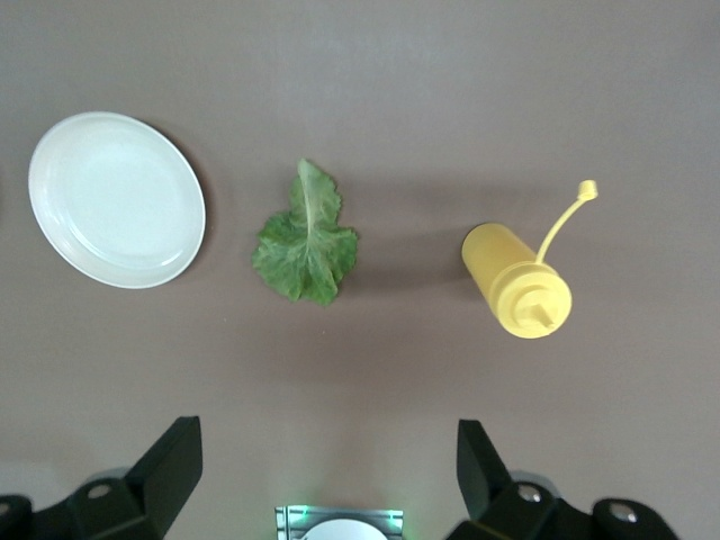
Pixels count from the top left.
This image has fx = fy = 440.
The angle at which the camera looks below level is 71 deg.
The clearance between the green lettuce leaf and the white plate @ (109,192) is 6.0 centimetres.
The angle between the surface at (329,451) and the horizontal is 0 deg.
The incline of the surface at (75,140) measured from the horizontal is 15 deg.
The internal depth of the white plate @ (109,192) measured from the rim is 1.5 centimetres.
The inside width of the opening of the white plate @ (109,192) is 18.7 centimetres.
